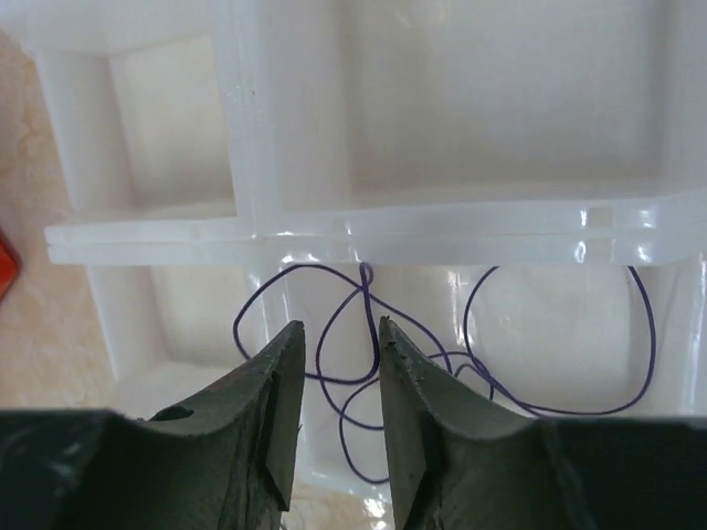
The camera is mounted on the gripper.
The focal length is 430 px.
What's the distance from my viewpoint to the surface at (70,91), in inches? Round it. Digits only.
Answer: 10
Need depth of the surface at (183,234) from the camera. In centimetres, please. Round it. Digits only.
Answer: 20
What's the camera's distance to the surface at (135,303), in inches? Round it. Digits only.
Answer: 12
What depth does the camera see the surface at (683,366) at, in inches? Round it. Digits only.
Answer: 7
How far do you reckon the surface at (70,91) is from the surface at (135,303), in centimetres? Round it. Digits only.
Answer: 14
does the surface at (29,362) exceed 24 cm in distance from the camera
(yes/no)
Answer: yes
